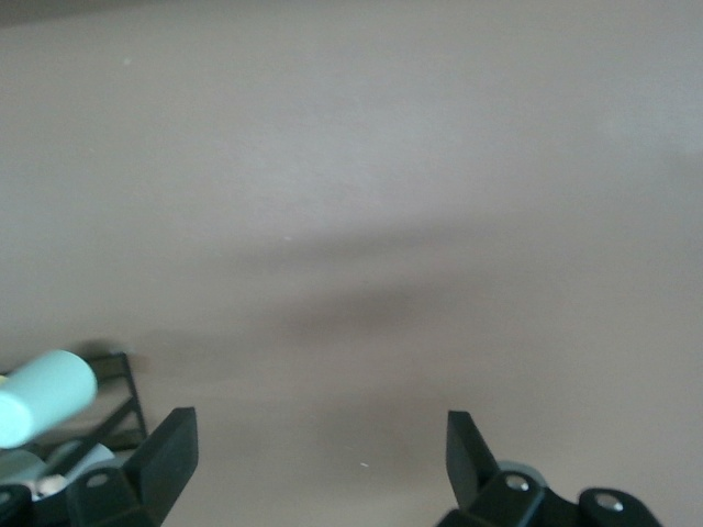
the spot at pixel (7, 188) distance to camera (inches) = 20.0
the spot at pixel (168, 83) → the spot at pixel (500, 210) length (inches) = 16.9
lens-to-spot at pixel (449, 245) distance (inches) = 21.2
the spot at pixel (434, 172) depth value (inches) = 20.6
